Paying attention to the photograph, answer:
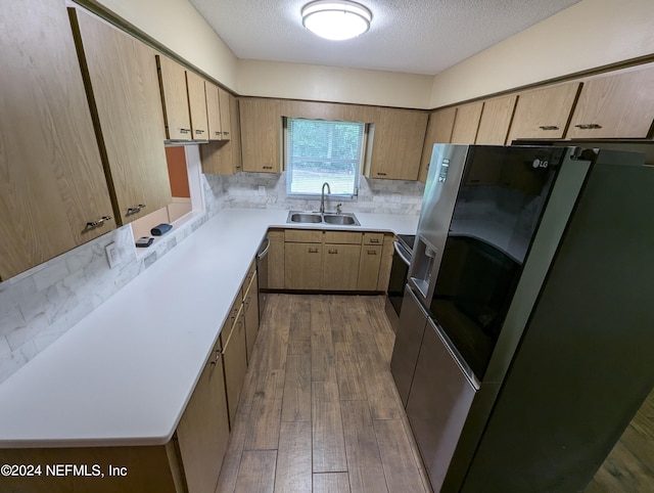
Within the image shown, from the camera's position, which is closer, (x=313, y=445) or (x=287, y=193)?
(x=313, y=445)

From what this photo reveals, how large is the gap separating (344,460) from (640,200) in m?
1.83

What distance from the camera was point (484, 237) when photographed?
1151 millimetres

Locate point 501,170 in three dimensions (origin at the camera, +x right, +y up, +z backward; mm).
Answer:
(696, 304, -1074)

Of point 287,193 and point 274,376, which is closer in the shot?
point 274,376

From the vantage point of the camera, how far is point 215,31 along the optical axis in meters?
2.10

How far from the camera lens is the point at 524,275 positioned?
95 centimetres

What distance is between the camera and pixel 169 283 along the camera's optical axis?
1608 mm

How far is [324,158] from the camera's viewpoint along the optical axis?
3395 millimetres

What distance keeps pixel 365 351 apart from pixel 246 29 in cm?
280

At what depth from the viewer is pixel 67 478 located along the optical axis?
0.84 meters

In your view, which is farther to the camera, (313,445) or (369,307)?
(369,307)

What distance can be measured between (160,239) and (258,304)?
0.95 metres

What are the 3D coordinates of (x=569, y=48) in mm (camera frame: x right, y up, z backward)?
(1329, 1083, -1473)

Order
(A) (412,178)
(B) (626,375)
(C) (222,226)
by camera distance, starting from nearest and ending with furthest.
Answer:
(B) (626,375), (C) (222,226), (A) (412,178)

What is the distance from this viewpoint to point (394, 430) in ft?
5.86

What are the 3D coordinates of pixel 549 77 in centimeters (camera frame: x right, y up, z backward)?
(132, 100, -159)

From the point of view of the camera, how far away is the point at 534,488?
1398mm

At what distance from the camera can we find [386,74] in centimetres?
290

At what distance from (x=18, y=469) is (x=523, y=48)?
313 centimetres

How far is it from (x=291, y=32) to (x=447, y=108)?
1.63 metres

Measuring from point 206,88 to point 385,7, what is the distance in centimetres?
132

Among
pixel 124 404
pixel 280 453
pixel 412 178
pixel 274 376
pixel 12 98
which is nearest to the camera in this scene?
pixel 12 98
